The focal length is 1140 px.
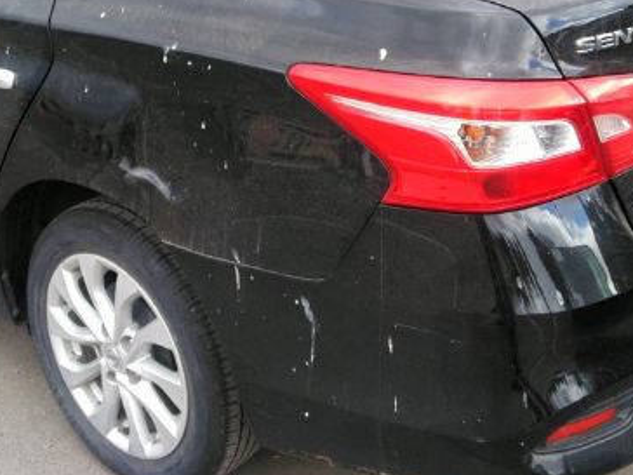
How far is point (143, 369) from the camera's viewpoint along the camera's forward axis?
261 cm

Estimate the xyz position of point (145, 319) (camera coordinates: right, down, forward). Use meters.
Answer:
(-0.39, 0.18, 2.58)

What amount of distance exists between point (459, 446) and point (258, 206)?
0.56 meters

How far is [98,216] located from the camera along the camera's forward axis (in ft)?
8.30

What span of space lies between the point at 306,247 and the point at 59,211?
871 mm

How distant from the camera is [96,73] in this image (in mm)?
2349

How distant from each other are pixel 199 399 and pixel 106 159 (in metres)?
0.55

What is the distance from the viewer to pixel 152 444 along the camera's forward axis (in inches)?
105

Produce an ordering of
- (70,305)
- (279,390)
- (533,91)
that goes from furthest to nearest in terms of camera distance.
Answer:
1. (70,305)
2. (279,390)
3. (533,91)

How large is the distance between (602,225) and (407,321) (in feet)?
1.22

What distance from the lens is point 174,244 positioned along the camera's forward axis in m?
2.33

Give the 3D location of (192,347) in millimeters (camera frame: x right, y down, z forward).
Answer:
(-262, 229, 2421)

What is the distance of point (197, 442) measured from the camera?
99.9 inches

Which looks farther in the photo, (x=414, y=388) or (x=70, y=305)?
(x=70, y=305)

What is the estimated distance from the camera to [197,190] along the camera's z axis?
2240 mm

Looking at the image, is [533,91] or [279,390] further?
[279,390]

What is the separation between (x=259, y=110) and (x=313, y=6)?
8.4 inches

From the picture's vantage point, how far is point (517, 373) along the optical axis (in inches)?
79.9

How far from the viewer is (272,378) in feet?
7.51

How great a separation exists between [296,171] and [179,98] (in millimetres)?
303

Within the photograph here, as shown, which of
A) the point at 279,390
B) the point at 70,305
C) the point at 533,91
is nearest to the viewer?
the point at 533,91

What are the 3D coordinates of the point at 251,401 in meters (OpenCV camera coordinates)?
(-0.13, 0.33, 2.37)

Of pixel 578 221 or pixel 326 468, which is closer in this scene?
pixel 578 221
